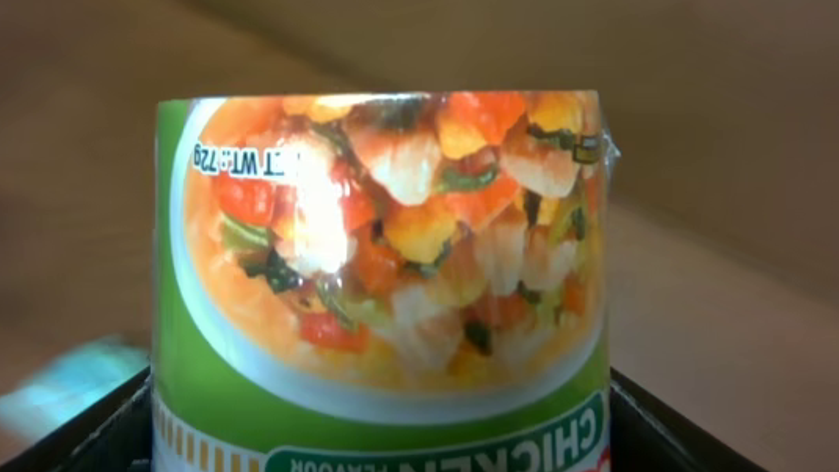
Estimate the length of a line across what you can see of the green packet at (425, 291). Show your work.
Actual size ≈ 6.2 cm
Opposite edges: (157, 291), (602, 291)
Apparent size = 602 - 157 = 445 px
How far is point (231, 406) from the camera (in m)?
0.062
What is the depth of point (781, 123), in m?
0.310
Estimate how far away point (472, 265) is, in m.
0.061
